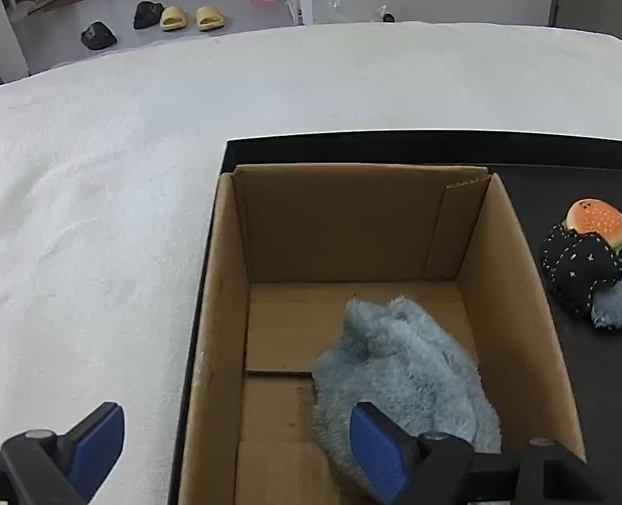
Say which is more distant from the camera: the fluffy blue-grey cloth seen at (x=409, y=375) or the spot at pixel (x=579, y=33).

The spot at pixel (x=579, y=33)

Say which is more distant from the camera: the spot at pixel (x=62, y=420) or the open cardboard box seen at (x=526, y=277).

The spot at pixel (x=62, y=420)

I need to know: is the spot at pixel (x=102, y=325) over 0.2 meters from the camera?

Yep

